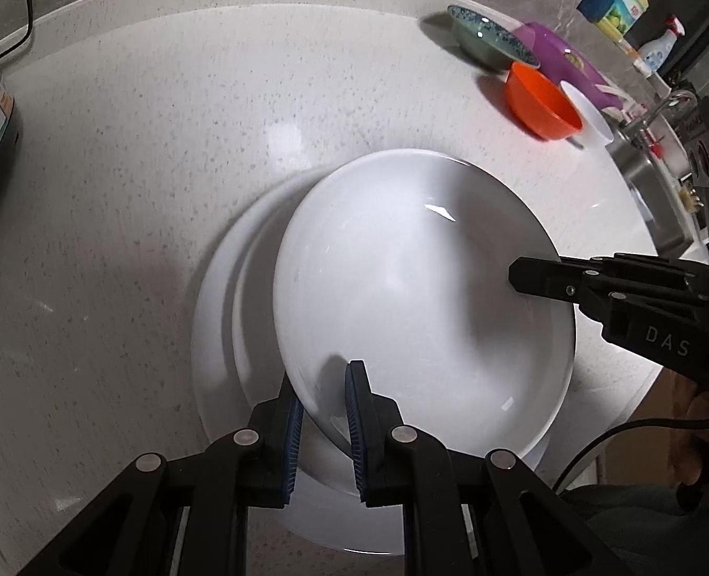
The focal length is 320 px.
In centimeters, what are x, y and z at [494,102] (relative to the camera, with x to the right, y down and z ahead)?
(17.5, -22.7, 32.1)

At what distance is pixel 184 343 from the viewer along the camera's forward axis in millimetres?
142

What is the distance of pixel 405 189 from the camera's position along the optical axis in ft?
0.506

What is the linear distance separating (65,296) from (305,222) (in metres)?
0.143

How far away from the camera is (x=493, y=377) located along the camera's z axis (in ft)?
0.488

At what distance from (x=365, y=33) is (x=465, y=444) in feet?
1.345

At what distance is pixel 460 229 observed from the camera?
16.8 centimetres

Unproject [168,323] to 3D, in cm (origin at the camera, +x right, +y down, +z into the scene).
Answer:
(-9.3, 1.7, 14.2)

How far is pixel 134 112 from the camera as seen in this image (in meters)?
0.177

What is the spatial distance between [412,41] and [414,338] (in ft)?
1.261

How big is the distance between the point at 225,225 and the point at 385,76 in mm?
225

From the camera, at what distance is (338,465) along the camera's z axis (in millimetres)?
130

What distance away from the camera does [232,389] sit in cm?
14.0

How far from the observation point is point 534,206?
26.7cm

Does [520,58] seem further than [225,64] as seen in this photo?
Yes

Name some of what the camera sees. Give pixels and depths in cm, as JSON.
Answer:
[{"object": "table", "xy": [152, 167], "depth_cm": 16.7}, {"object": "white plate", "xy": [418, 292], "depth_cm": 15.4}]

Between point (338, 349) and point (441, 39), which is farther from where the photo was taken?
point (441, 39)

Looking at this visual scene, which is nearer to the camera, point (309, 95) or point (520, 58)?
point (309, 95)
